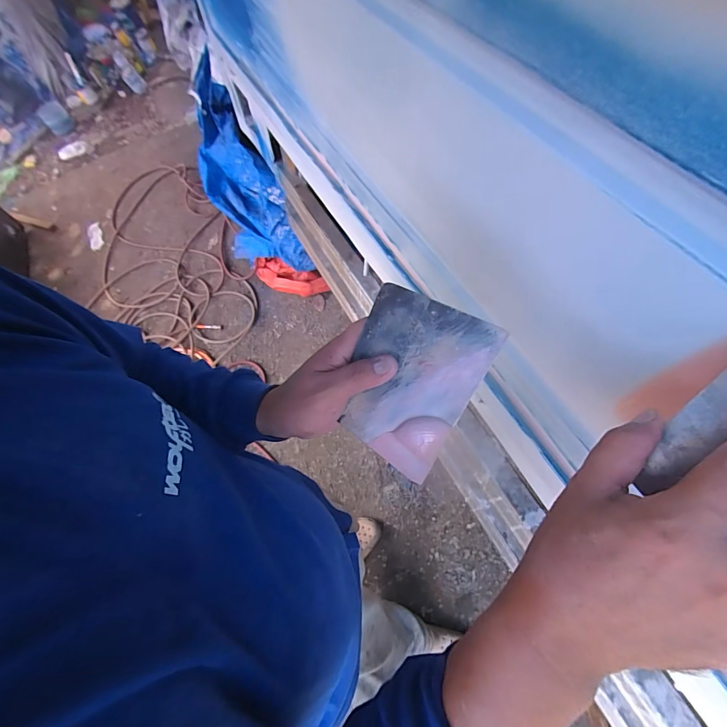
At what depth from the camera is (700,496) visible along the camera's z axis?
168 mm

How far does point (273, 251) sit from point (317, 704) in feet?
5.544

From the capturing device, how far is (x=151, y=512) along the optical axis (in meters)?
0.251

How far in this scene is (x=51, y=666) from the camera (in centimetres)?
16.9

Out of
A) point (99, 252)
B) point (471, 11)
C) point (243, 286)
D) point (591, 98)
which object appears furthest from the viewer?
point (99, 252)

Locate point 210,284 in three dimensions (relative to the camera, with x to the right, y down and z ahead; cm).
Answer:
(-77.9, -40.4, 193.3)

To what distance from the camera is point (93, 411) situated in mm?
245

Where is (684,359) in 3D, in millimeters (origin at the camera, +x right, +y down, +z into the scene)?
(197, -3, 232)

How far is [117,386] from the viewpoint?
0.273 metres

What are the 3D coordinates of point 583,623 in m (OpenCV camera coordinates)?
(0.109, 0.129, 0.188)

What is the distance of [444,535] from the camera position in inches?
52.87

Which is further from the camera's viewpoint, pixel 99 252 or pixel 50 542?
pixel 99 252

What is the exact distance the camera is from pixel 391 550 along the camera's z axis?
1.323 m

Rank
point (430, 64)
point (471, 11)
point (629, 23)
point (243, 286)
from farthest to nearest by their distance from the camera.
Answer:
point (243, 286), point (430, 64), point (471, 11), point (629, 23)

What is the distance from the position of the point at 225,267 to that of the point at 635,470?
6.869 ft

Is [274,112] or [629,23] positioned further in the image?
[274,112]

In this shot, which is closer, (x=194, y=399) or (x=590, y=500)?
(x=590, y=500)

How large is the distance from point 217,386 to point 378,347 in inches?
6.57

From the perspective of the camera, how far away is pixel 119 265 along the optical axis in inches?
86.27

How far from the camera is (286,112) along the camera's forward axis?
2.521ft

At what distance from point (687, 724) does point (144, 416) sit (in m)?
0.782

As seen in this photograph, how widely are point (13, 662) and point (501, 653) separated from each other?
22.8cm

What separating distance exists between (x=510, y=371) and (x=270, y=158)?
111.3cm
